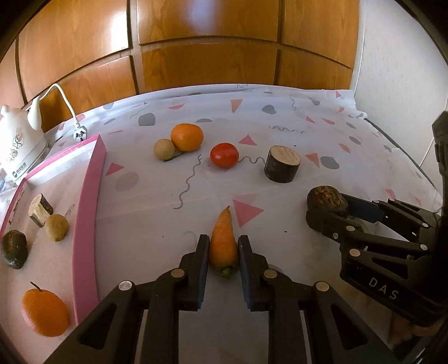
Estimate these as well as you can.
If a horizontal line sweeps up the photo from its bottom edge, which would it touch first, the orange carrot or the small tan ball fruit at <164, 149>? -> The orange carrot.
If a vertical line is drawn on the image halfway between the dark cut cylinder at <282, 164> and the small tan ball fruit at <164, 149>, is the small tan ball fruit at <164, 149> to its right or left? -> Left.
